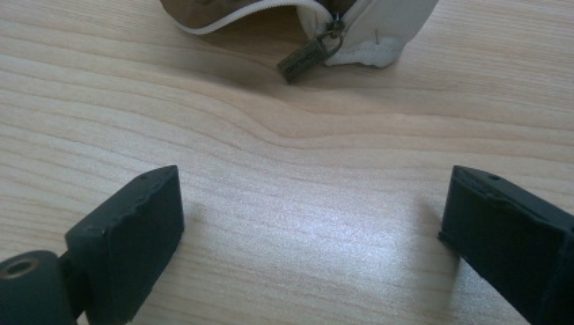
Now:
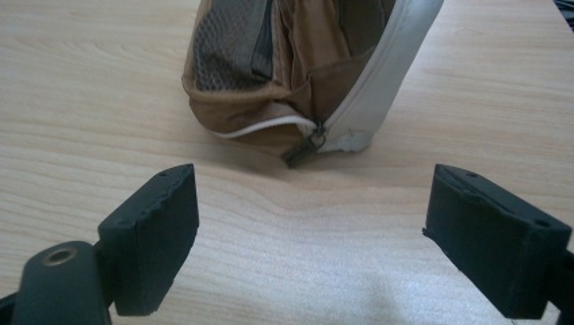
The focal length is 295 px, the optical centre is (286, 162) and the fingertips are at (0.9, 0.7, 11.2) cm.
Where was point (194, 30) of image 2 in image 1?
out of view
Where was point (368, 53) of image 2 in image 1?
out of view
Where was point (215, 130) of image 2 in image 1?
[189, 25]
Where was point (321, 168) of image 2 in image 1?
[331, 86]
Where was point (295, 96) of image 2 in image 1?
out of view
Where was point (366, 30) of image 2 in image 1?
out of view
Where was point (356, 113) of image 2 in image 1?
[388, 6]
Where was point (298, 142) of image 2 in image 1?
[303, 46]
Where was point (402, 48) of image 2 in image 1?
out of view
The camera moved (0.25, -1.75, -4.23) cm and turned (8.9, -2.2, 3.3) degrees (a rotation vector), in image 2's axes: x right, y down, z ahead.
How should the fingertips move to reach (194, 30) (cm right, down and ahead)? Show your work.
Same point in image 1: out of view, so can't triangulate
Depth ≈ 16.5 cm
Right of the camera = (x - centre x) * depth / focal length = (194 - 286) * 16.5 / 295 = -5.1 cm
Down from the camera = (y - centre y) * depth / focal length = (30 - 162) * 16.5 / 295 = -7.4 cm
From the fingertips = (right, down, depth) - fingertips = (-5.1, -7.4, 16.5) - (0.9, 0.7, 11.2) = (-6.0, -8.1, 5.3) cm
Would closing now pinch that exact spot? no
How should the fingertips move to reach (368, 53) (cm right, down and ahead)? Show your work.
Same point in image 1: out of view, so can't triangulate
Depth ≈ 12.4 cm
Right of the camera = (x - centre x) * depth / focal length = (368 - 286) * 12.4 / 295 = 3.4 cm
Down from the camera = (y - centre y) * depth / focal length = (53 - 162) * 12.4 / 295 = -4.6 cm
From the fingertips = (right, down, depth) - fingertips = (3.4, -4.6, 12.4) - (0.9, 0.7, 11.2) = (2.5, -5.3, 1.2) cm
Would closing now pinch that exact spot? no
